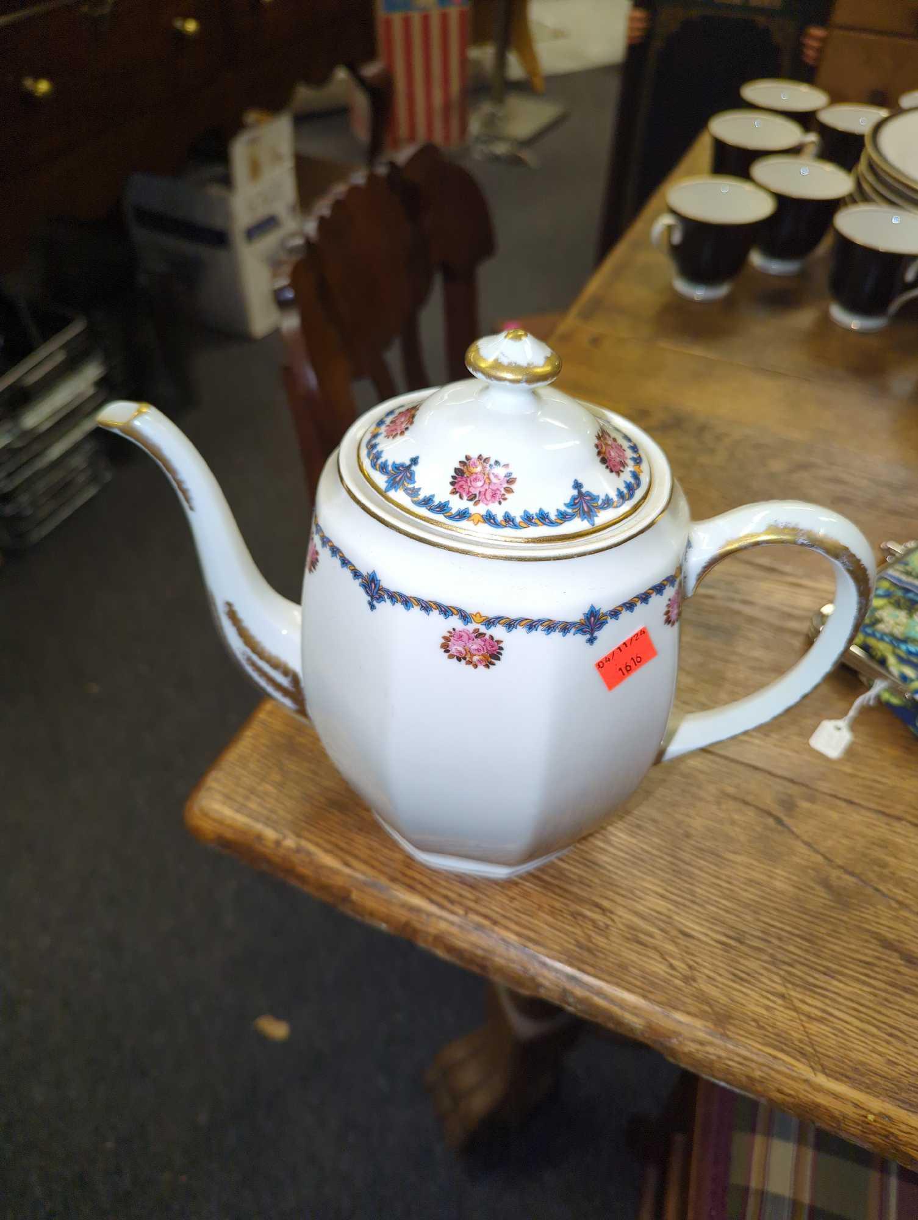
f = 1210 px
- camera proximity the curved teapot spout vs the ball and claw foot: curved teapot spout
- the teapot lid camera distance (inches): 14.0
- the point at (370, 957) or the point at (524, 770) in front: point at (524, 770)
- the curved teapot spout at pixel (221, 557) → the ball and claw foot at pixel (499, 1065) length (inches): 16.0
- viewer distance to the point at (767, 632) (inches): 19.9
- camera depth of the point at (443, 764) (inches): 14.4
